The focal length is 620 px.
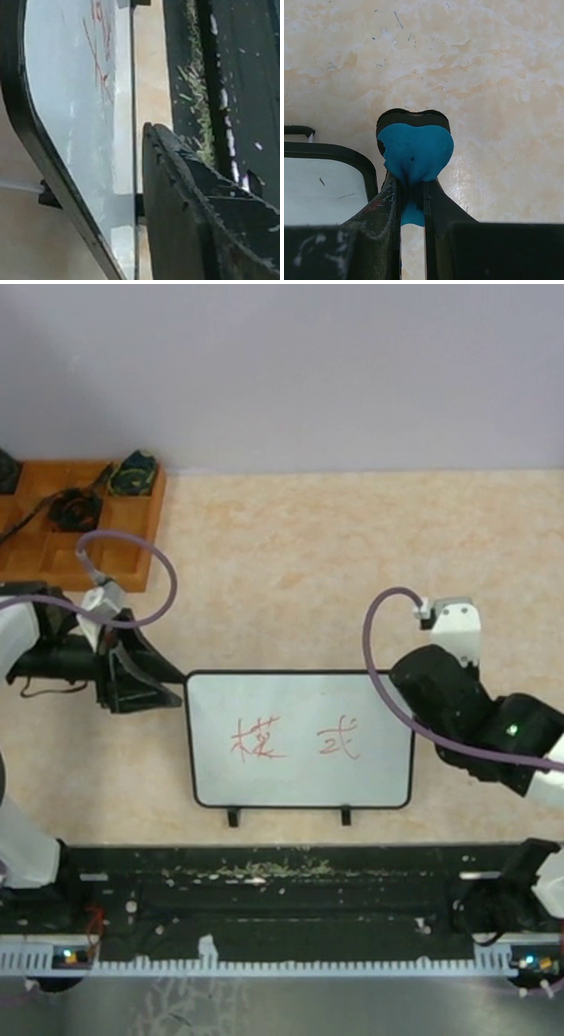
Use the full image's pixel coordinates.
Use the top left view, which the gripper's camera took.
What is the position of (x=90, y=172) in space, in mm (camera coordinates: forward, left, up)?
(202, 17, -10)

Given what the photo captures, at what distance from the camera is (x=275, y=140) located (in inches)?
17.41

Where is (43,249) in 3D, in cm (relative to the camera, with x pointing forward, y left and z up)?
(32.4, 5.1, -5.6)

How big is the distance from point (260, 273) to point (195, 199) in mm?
33

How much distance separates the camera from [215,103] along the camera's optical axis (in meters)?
0.44

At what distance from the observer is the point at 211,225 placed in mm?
91

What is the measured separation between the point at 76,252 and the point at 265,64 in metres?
0.22

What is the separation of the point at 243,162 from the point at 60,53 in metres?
0.27

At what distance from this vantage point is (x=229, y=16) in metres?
0.48

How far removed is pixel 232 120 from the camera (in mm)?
430

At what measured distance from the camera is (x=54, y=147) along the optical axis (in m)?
0.15

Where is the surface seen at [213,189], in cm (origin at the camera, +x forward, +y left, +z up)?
(10.7, -1.2, -0.8)

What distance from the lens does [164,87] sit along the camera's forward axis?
0.41 metres

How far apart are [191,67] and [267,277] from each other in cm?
39.6

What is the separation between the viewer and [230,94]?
1.441 ft

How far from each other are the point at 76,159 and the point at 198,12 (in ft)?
1.07

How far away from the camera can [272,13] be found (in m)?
0.50
